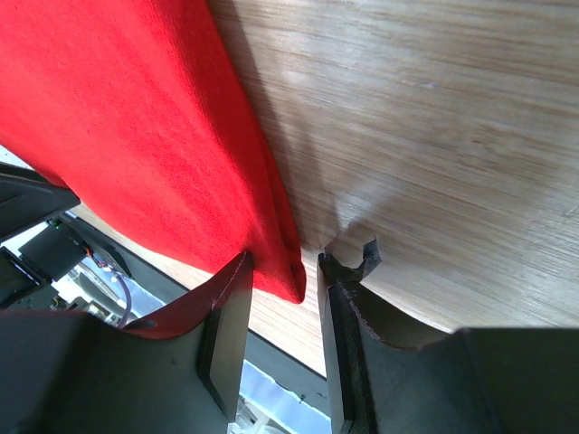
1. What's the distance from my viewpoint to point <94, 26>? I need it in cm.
about 11.2cm
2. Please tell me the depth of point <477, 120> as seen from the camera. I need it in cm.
about 7.2cm
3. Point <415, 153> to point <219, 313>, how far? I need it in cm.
about 6.1cm
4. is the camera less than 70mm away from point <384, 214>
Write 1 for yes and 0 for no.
0
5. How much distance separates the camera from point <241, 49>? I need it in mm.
about 96mm
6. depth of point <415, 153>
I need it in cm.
about 8.7cm
